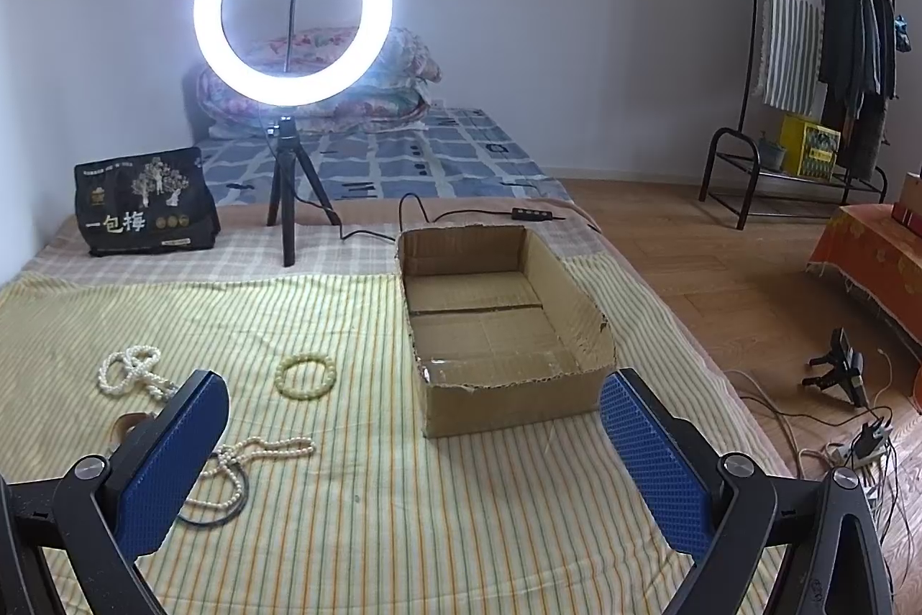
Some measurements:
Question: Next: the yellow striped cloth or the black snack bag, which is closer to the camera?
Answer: the yellow striped cloth

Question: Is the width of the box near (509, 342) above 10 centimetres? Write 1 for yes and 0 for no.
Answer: 1

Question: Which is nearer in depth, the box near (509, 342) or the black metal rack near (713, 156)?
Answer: the box

